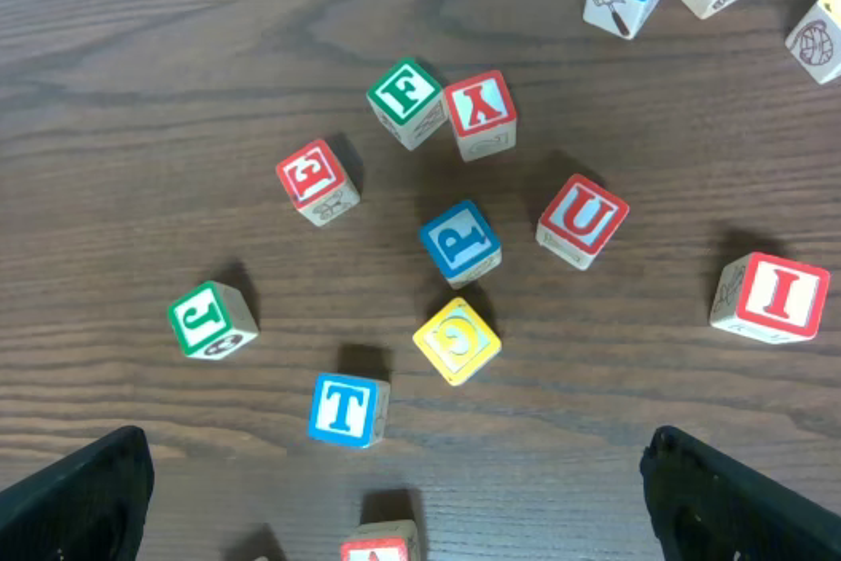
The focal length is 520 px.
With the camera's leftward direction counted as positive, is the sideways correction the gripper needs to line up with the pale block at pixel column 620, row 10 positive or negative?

negative

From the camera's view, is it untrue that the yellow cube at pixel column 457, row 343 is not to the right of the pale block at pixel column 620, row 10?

no

